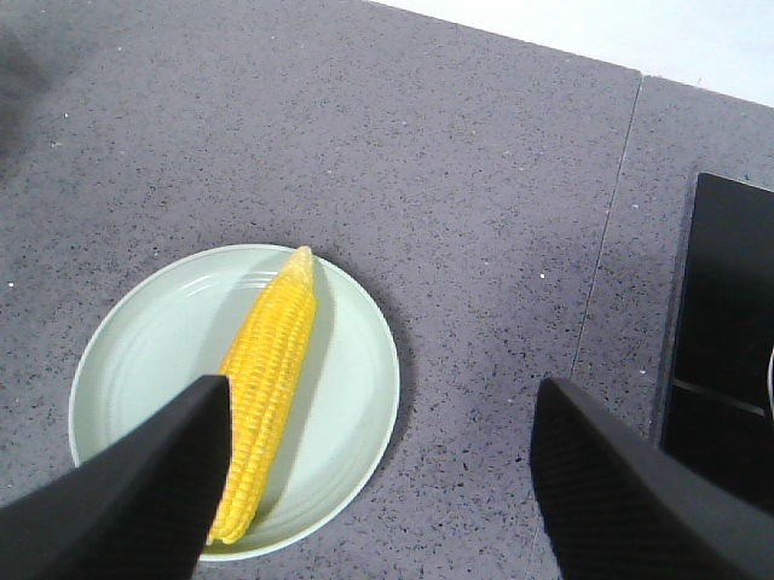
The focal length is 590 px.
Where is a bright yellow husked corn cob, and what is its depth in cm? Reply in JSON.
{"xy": [261, 363], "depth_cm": 34.1}
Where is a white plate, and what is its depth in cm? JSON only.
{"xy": [167, 335], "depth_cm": 39.2}
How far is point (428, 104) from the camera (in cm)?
52.4
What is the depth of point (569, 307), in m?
0.424
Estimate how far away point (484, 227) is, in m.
0.458
